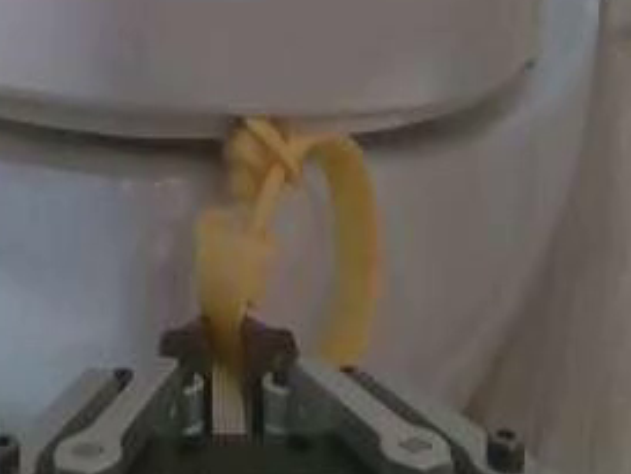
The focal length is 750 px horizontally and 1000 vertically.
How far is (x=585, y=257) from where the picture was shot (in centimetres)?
85.3

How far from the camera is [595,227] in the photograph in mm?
844

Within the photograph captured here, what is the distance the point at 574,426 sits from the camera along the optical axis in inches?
34.86

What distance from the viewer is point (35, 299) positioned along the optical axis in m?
0.227

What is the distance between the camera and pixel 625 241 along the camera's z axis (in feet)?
2.743

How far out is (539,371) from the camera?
34.88 inches

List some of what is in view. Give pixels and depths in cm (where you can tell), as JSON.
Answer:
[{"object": "toilet bowl", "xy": [31, 253], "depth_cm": 22.4}, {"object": "knotted yellow tag", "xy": [350, 232]}]

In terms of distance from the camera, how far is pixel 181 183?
22.5 centimetres

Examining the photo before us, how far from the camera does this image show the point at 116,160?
0.221 meters
